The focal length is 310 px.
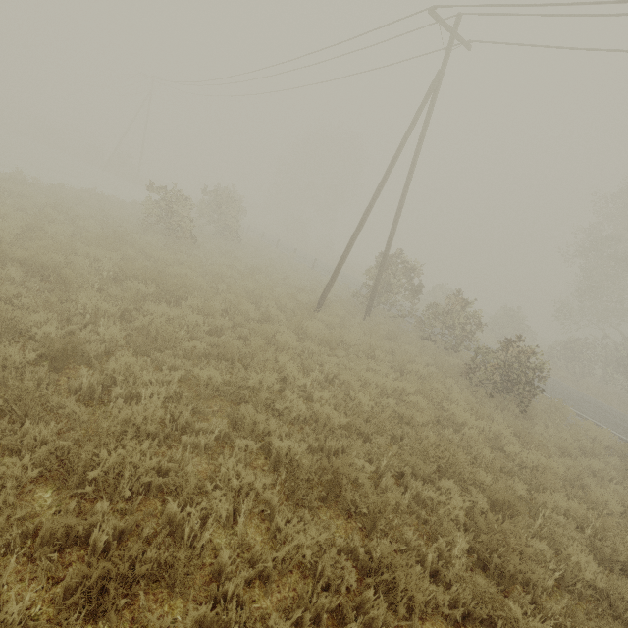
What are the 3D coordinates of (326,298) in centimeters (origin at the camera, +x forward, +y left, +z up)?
(1440, -56, 70)

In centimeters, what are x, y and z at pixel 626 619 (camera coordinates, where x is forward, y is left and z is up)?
(426, -424, -414)

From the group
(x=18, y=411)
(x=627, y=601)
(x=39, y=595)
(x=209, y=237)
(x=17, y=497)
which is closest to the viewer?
(x=39, y=595)

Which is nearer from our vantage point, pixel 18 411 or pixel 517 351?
pixel 18 411

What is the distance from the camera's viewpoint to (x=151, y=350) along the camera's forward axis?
19.7ft

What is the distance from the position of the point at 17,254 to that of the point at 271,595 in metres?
8.03

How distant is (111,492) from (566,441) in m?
11.0

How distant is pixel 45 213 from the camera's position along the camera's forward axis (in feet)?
33.2

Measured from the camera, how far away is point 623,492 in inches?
304

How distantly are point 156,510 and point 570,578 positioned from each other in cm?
591

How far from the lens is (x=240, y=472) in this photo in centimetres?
390

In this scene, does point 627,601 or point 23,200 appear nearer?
point 627,601

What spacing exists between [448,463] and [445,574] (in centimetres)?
222

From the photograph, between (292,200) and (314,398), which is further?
(292,200)

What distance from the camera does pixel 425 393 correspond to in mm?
8477

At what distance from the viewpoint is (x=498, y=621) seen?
3461 millimetres

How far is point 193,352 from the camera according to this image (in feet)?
21.2

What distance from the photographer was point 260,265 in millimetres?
16422

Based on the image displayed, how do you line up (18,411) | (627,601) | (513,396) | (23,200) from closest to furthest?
(18,411) → (627,601) → (513,396) → (23,200)

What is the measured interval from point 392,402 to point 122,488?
5599mm
